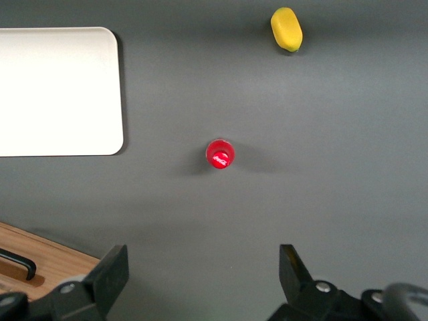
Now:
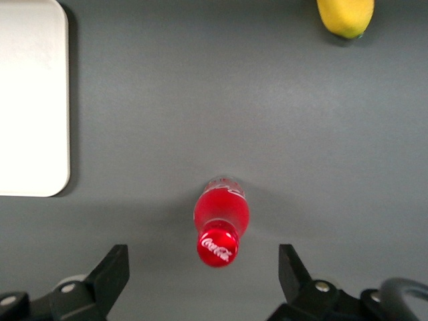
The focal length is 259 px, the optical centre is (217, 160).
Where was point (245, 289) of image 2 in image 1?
[234, 206]
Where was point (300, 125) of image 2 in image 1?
[264, 105]
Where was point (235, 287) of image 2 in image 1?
[228, 204]
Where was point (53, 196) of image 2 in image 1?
[113, 154]
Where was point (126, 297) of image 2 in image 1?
[162, 215]
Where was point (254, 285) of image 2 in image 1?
[239, 202]
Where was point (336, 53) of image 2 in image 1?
[285, 59]
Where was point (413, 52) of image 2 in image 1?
[330, 58]
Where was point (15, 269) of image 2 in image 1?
[91, 201]
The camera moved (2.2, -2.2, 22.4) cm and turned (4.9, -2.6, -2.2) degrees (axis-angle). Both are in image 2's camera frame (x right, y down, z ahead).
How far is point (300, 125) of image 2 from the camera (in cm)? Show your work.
Same point in image 1: (264, 105)
Lens distortion: small
Without the rotation = (264, 105) rotated by (-4.9, 2.6, 2.2) degrees = (277, 129)
Shift in x = 277 - 300 = -23 px
Pixels from centre = 277 - 217 = 60 px
Depth = (focal length * move right - pixels from centre * move ahead) / shift = (259 * 2.2 - 60 * 22.4) / (-23) = (569.8 - 1344) / (-23) = -774.2 / (-23) = 33.7 cm
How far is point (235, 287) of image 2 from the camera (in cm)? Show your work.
Same point in image 1: (228, 204)
Lens distortion: small
Without the rotation = (228, 204) rotated by (-4.9, 2.6, 2.2) degrees = (238, 228)
Shift in y = 228 - 287 = -59 px
Pixels from centre = 228 - 160 = 68 px
Depth = (focal length * move down - pixels from centre * move ahead) / shift = (259 * (-2.2) - 68 * 22.4) / (-59) = (-569.8 - 1523.2) / (-59) = -2093 / (-59) = 35.5 cm
